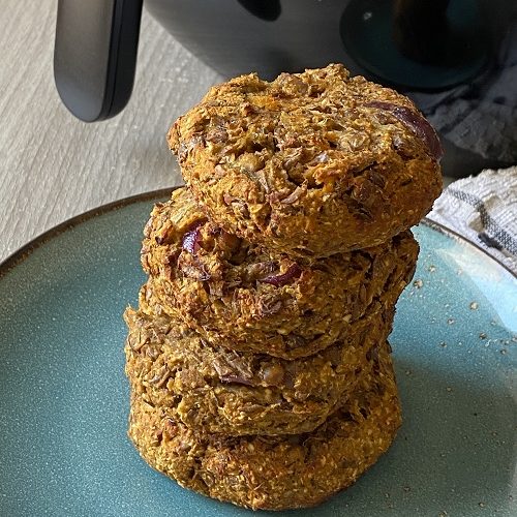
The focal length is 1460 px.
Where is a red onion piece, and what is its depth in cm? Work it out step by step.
Position in the image: (414, 125)
Opposite edges: (372, 100), (443, 149)
Size in pixels = √((443 − 372)² + (149 − 100)²) = 86 px
Real size ≈ 2.4 cm
Distance = focal length × real size ÷ size in pixels = 1460 × 2.4 ÷ 86 = 40.7 cm
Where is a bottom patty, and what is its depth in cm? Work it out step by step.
Position in the image: (276, 455)
Opposite edges: (152, 465), (396, 430)
Size in pixels = √((396 − 152)² + (465 − 430)²) = 246 px
Real size ≈ 7.6 cm
Distance = focal length × real size ÷ size in pixels = 1460 × 7.6 ÷ 246 = 45.1 cm
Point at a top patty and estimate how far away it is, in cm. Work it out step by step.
Position in the image: (308, 161)
Opposite edges: (170, 145), (441, 176)
Size in pixels = √((441 − 170)² + (176 − 145)²) = 273 px
Real size ≈ 7.4 cm
Distance = focal length × real size ÷ size in pixels = 1460 × 7.4 ÷ 273 = 39.6 cm
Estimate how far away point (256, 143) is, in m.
0.40
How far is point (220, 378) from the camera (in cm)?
42.5
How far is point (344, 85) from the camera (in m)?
0.43
